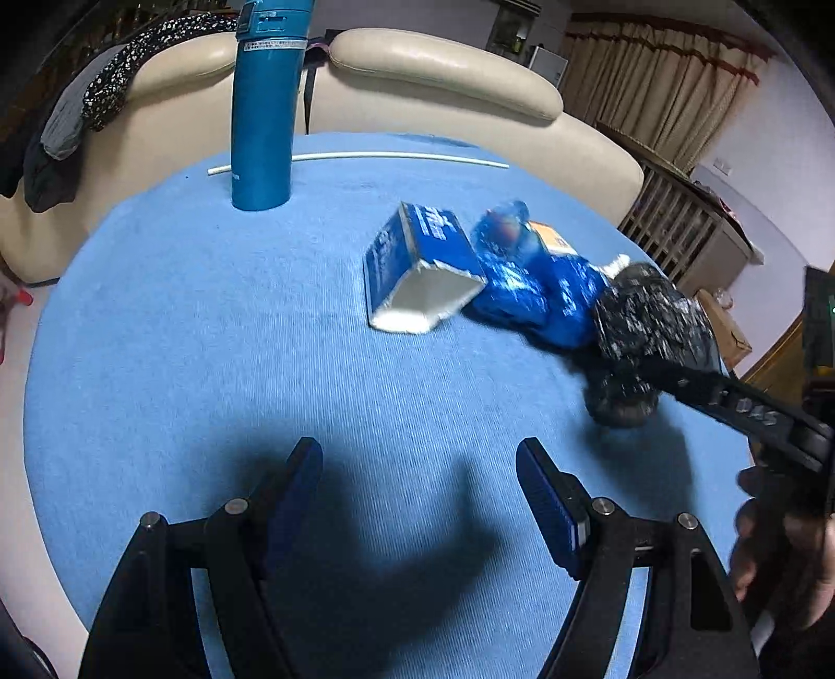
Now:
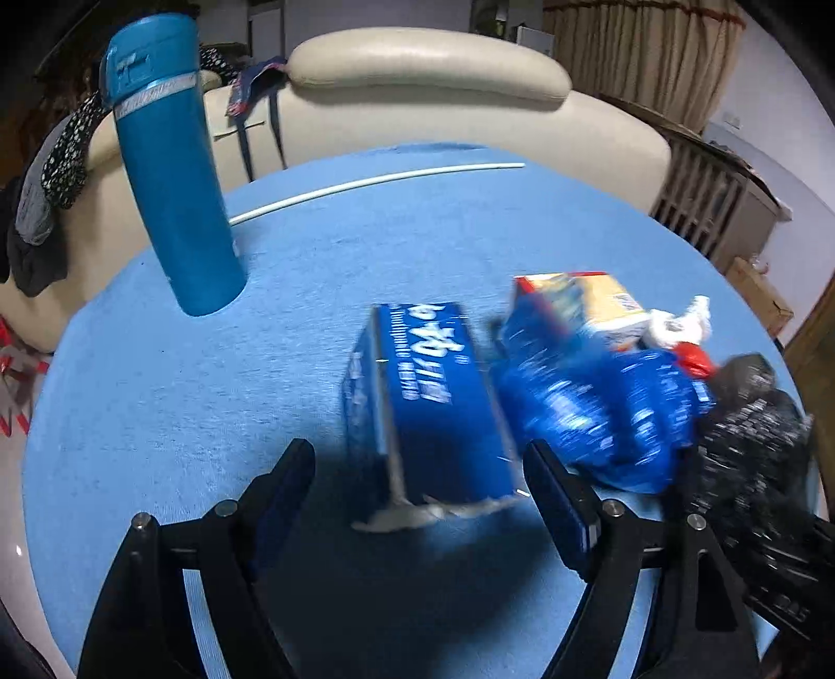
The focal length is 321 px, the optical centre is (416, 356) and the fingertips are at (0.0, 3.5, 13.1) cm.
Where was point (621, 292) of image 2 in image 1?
[559, 237]
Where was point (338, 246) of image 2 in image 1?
[363, 189]
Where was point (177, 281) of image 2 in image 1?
[243, 181]
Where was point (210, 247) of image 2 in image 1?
[277, 162]
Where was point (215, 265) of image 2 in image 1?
[276, 176]
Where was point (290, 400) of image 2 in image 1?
[327, 260]
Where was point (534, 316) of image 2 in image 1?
[495, 227]
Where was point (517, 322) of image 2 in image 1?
[485, 230]
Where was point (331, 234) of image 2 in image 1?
[356, 182]
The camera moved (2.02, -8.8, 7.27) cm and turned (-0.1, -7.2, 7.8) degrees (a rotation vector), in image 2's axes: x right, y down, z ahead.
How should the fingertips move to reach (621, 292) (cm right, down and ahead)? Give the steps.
In image 1: (559, 237)
Lens distortion: too large to triangulate
Estimated depth ≈ 16.6 cm
Right of the camera ≈ 12.6 cm
Down from the camera ≈ -3.9 cm
Offset = (right, down, depth) - fingertips = (12.6, -3.9, 16.6) - (0.0, 3.5, 13.1) = (12.6, -7.4, 3.5) cm
Would closing now pinch that exact spot? no
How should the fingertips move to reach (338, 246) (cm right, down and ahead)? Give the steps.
In image 1: (363, 189)
Lens distortion: too large to triangulate
Estimated depth ≈ 26.1 cm
Right of the camera ≈ -6.7 cm
Down from the camera ≈ -9.5 cm
Offset = (right, down, depth) - fingertips = (-6.7, -9.5, 26.1) - (0.0, 3.5, 13.1) = (-6.7, -13.0, 13.0) cm
Would closing now pinch that exact spot? no
